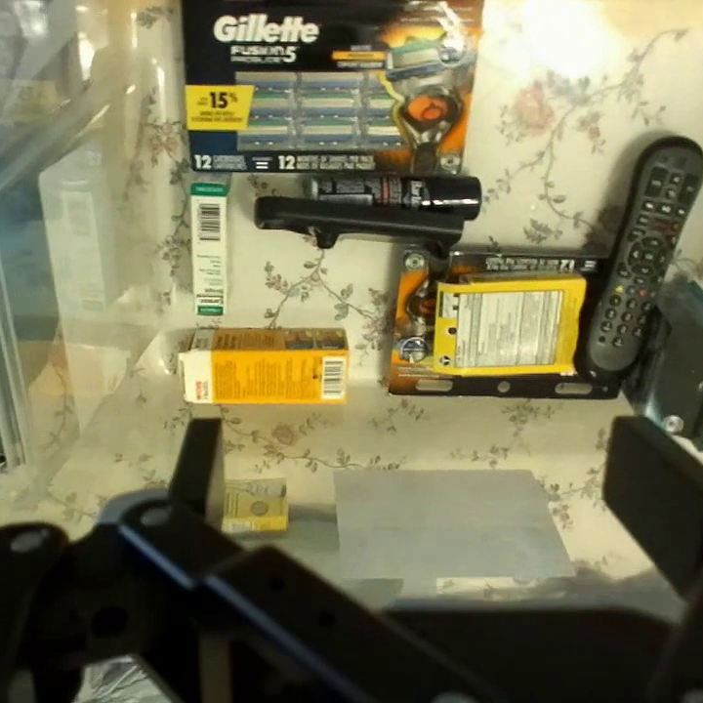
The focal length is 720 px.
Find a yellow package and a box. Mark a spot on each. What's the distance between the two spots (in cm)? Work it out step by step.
Yellow package: at (508, 315), depth ~ 57.1 cm
Box: at (330, 84), depth ~ 50.9 cm
Offset in the image plane ~ 21.7 cm
Depth offset = 57.1 - 50.9 = 6.2 cm
Distance = sqrt(offset in the image plane**2 + depth offset**2) = sqrt(21.7**2 + 6.2**2) = 22.6 cm
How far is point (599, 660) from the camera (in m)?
0.086
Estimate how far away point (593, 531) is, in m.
0.699
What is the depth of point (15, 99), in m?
0.356
